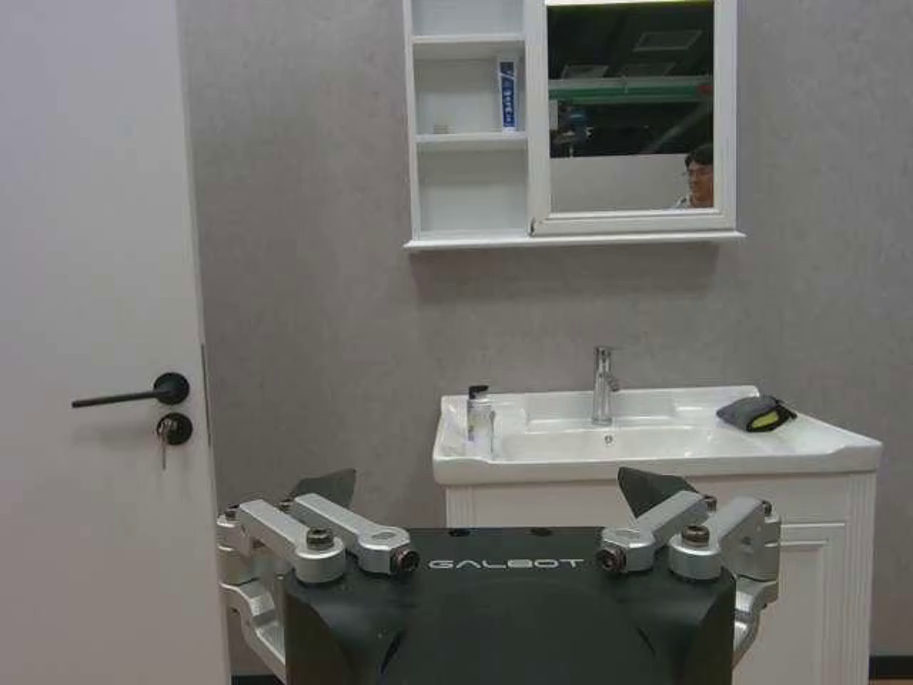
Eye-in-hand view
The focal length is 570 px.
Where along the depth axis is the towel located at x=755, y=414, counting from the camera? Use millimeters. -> About 1231mm.
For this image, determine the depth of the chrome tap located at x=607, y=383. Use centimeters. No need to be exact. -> Maybe 134cm.
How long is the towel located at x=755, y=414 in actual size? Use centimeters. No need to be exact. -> close to 15cm
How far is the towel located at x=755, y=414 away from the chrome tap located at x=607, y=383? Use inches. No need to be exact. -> That's roughly 13in.
